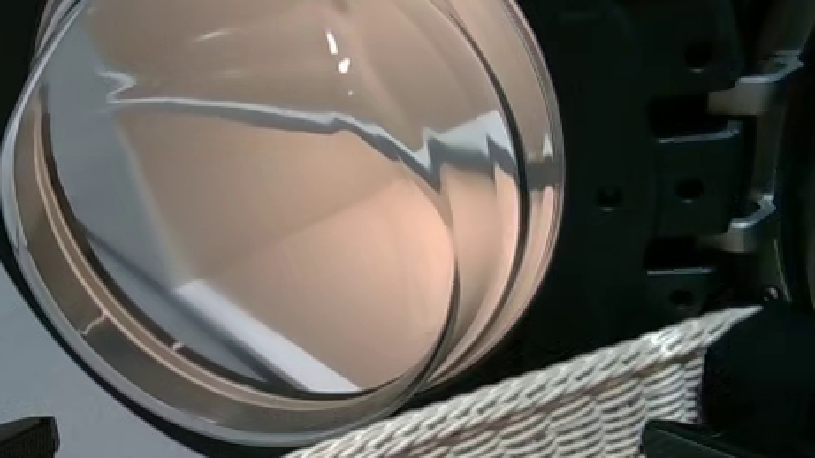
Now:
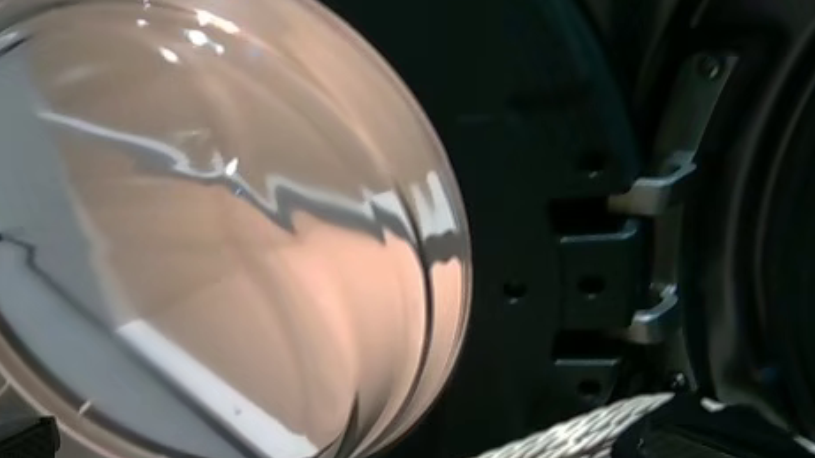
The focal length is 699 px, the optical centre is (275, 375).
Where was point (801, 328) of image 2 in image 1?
out of view
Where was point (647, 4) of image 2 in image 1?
out of view
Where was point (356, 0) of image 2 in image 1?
out of view
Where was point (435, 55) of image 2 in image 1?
out of view
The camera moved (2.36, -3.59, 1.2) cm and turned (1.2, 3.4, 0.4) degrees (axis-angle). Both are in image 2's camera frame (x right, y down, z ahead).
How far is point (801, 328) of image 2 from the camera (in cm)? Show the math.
Same point in image 1: out of view, so can't triangulate
Depth by eye ≈ 28.7 cm
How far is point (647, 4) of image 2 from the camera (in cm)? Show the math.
Same point in image 1: out of view, so can't triangulate
Depth by eye ≈ 26.1 cm
